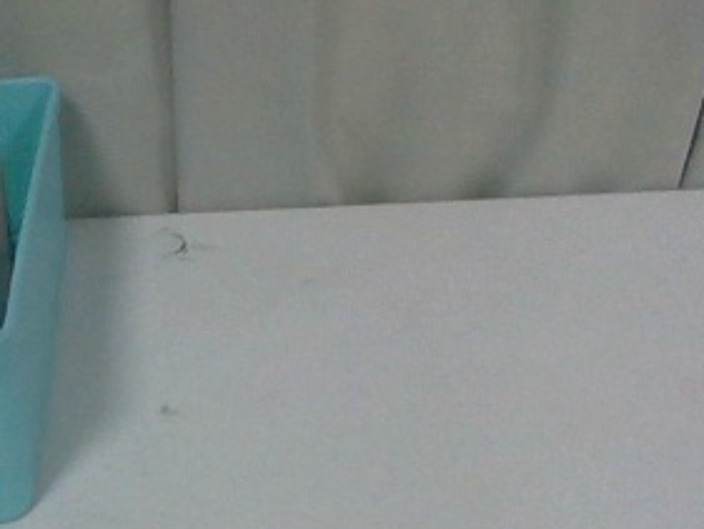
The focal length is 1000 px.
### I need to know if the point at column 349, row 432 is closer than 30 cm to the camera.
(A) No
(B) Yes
A

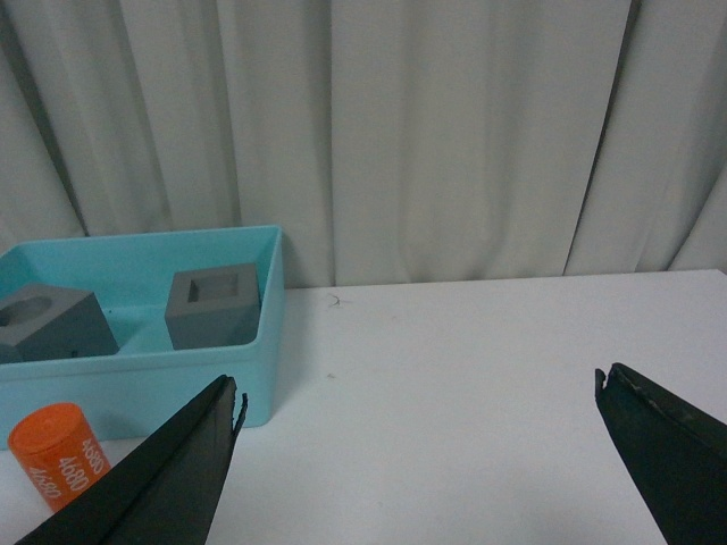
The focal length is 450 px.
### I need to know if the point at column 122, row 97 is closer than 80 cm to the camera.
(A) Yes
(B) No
A

